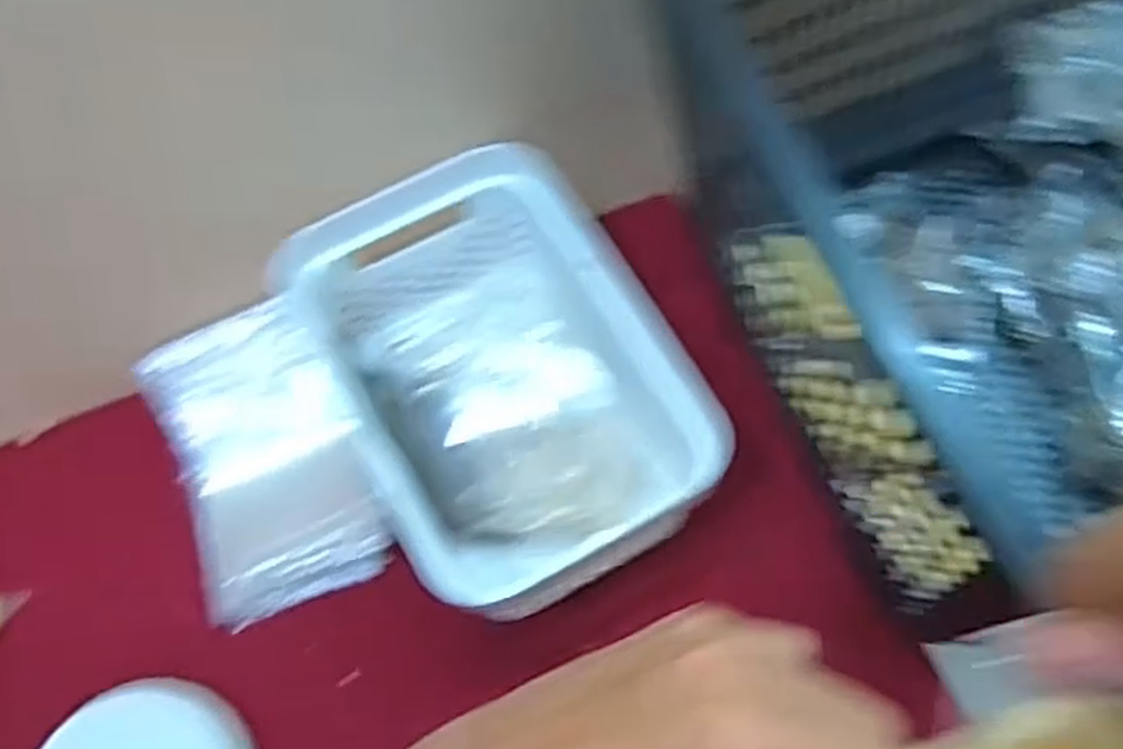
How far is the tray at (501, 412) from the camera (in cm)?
55.2
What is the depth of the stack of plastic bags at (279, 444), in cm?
58.6
